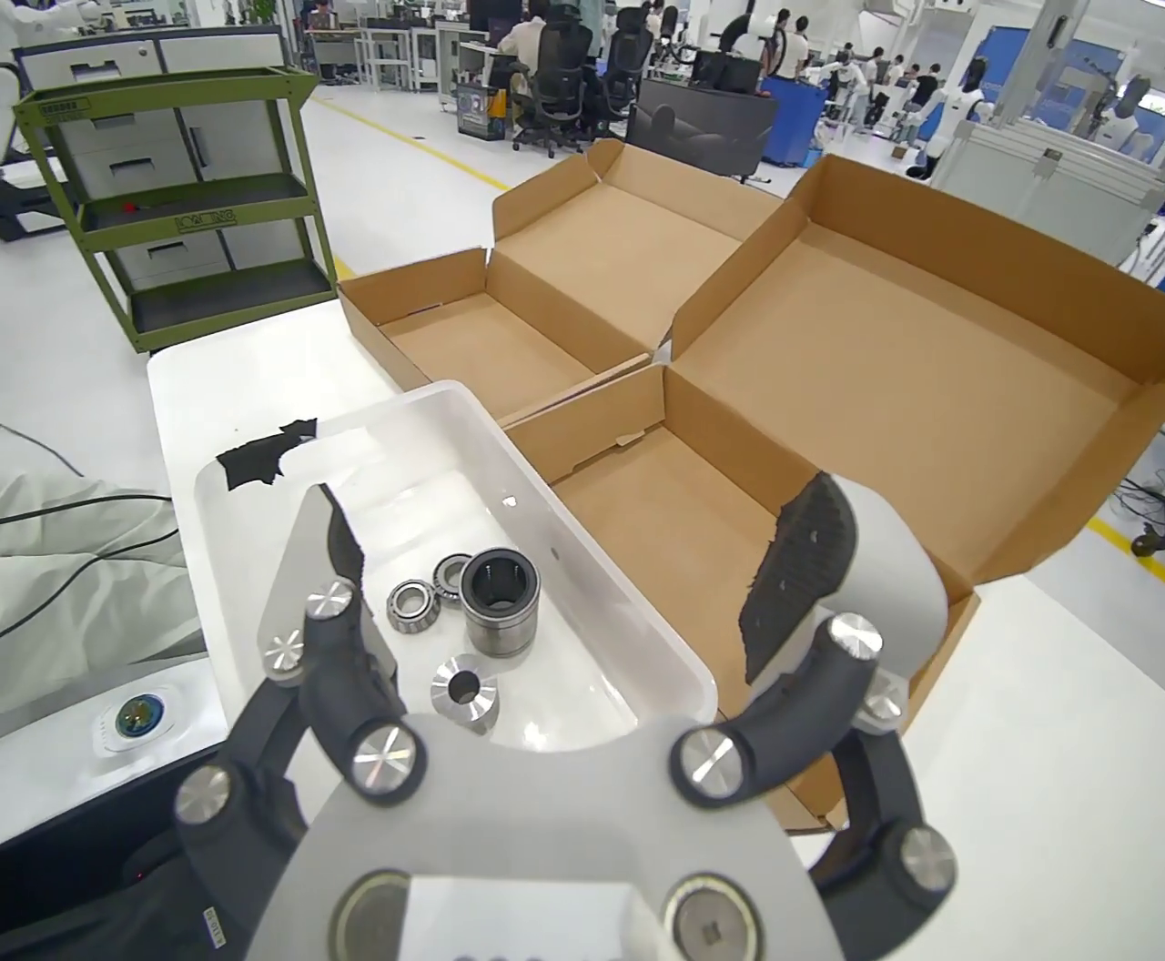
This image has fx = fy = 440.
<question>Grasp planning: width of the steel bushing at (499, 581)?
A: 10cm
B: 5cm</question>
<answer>B</answer>
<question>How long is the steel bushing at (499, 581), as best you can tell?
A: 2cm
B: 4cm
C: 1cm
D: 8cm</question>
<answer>D</answer>
